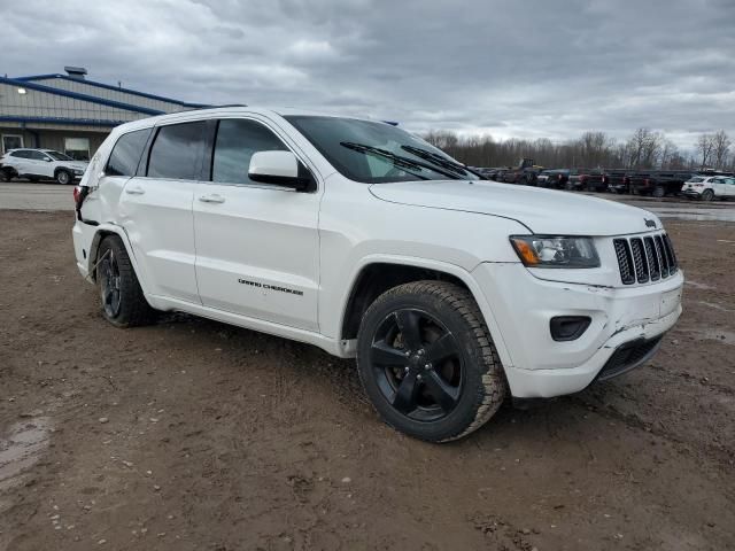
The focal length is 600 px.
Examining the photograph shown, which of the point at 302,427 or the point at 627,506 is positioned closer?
the point at 627,506

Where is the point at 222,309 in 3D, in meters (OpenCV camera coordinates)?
(-0.98, 0.23, 4.07)

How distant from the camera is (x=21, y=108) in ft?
112

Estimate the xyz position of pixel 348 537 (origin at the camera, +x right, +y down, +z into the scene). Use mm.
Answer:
(-76, 1048, 2402)

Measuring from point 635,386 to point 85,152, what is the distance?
3842 cm

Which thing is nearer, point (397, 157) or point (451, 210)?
point (451, 210)

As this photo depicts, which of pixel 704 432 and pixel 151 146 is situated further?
pixel 151 146

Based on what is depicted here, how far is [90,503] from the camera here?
2.58 meters

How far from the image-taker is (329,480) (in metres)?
2.81

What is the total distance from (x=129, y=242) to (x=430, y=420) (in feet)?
9.60

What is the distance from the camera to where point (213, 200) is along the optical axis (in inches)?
156

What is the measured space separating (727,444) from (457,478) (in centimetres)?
153

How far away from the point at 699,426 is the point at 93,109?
3821 centimetres

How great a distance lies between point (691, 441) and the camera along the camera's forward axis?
323cm

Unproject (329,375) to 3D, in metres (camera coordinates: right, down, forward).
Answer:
(-0.26, 0.69, 4.11)

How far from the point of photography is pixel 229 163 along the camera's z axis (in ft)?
13.3

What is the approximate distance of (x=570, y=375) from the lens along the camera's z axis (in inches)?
108

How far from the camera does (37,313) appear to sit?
18.0 ft

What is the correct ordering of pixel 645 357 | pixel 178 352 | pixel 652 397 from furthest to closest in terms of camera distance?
pixel 178 352 > pixel 652 397 > pixel 645 357

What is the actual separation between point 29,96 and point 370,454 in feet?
125

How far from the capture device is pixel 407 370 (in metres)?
3.14

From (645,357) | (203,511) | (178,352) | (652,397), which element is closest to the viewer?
(203,511)

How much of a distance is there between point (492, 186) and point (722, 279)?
5.55 meters
